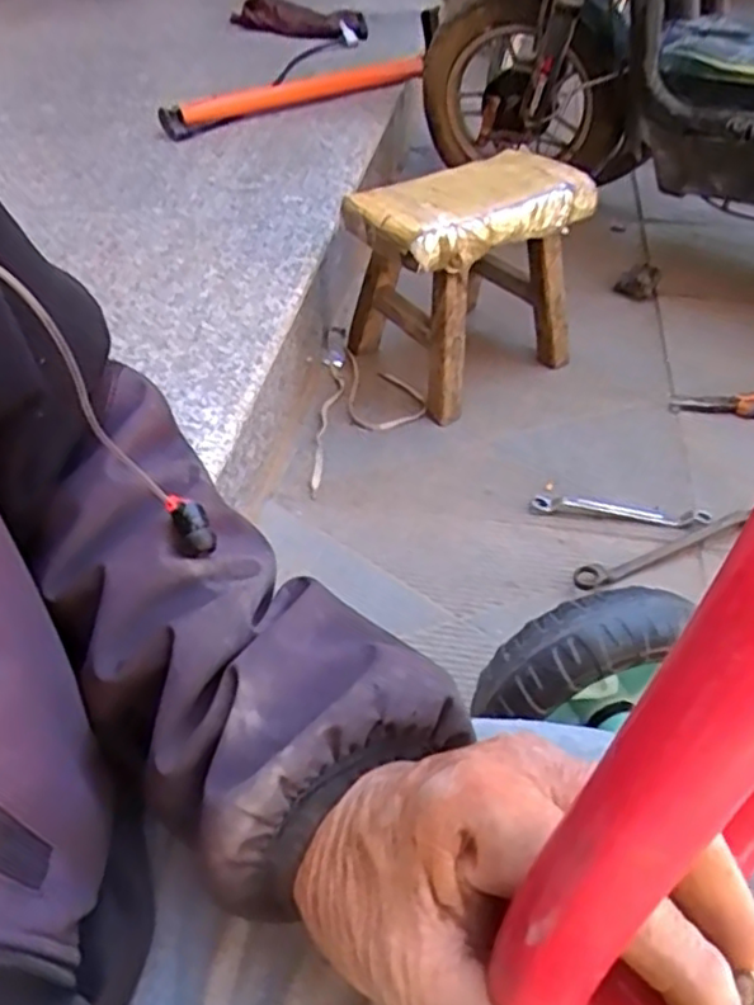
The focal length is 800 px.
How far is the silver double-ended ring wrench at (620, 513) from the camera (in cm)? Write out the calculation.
Edges: (530, 502), (708, 522)
Physical size across the line of sight ~ 20.6 cm
Size in pixels = sqrt((708 - 530)**2 + (522 - 502)**2) = 179 px
Distance = focal length * physical size / size in pixels = 800 * 20.6 / 179 = 92.1 cm
